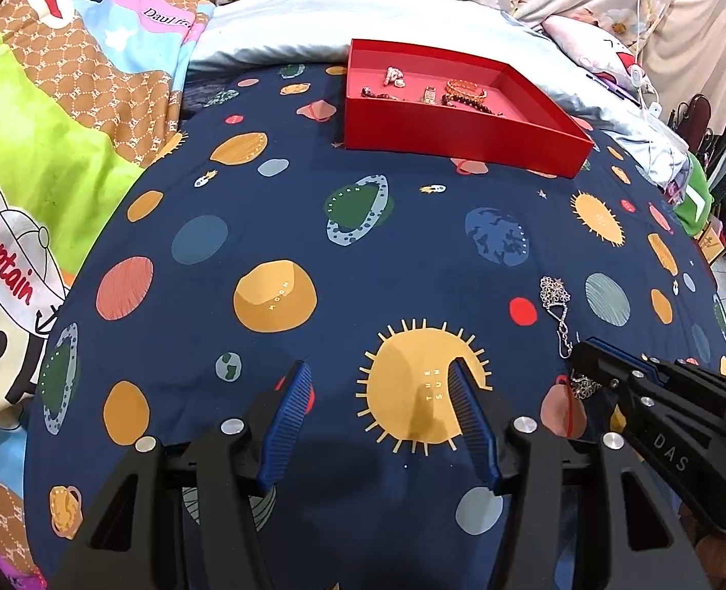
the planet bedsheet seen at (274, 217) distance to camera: 20 cm.
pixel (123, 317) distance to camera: 15 cm.
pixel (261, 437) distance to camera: 8 cm.
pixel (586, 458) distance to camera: 6 cm.
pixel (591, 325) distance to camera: 17 cm.
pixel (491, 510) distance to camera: 11 cm.
